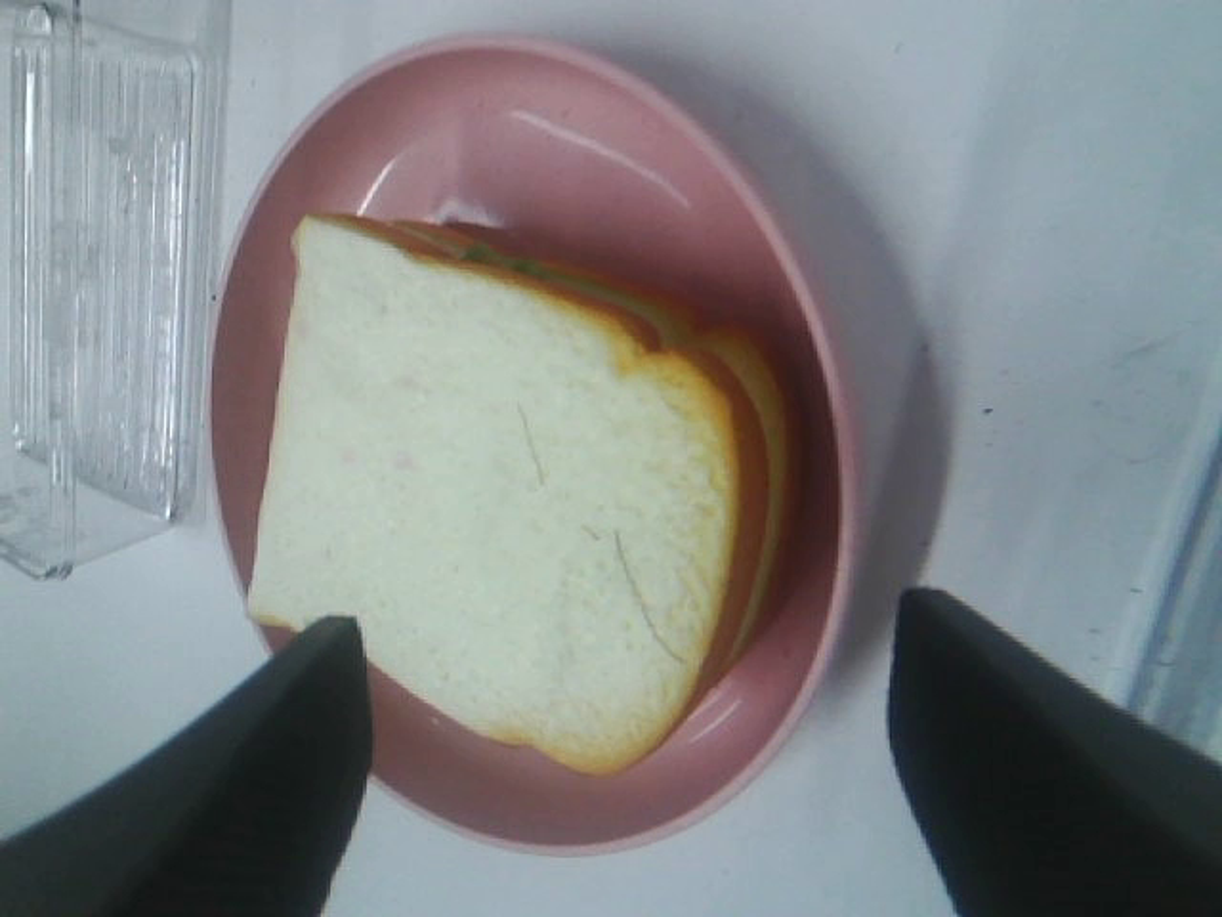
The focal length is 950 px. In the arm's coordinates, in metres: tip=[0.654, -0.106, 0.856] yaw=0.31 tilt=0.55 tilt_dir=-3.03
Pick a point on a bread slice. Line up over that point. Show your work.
Bread slice: at (516, 486)
Where the gripper would land: (841, 468)
Offset right in the image ≈ -0.062 m
Offset up in the image ≈ -0.005 m
Image right, in the arm's axes = (cos(yaw), sin(yaw)) = (cos(0.31), sin(0.31)) = (0.952, 0.305)
Image up, in the arm's axes = (-sin(yaw), cos(yaw)) = (-0.305, 0.952)
Move = offset right × image right + offset up × image up = -0.062 × (0.952, 0.305) + (-0.005) × (-0.305, 0.952) = (-0.057, -0.024) m
Target = tip + move = (0.654, -0.106) + (-0.057, -0.024) = (0.597, -0.130) m
Distance to move = √((-0.057)² + (-0.024)²) = 0.062 m
Lined up before moving (within 0.02 m)? 0.062 ≥ 0.02, so no
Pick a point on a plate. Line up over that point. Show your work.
Plate: at (527, 138)
Where the gripper would land: (841, 468)
Offset right in the image ≈ -0.093 m
Offset up in the image ≈ 0.068 m
Image right, in the arm's axes = (cos(yaw), sin(yaw)) = (cos(0.31), sin(0.31)) = (0.952, 0.305)
Image up, in the arm's axes = (-sin(yaw), cos(yaw)) = (-0.305, 0.952)
Move = offset right × image right + offset up × image up = -0.093 × (0.952, 0.305) + 0.068 × (-0.305, 0.952) = (-0.109, 0.036) m
Target = tip + move = (0.654, -0.106) + (-0.109, 0.036) = (0.545, -0.070) m
Distance to move = √((-0.109)² + 0.036²) = 0.115 m
Lined up before moving (within 0.02 m)? 0.115 ≥ 0.02, so no
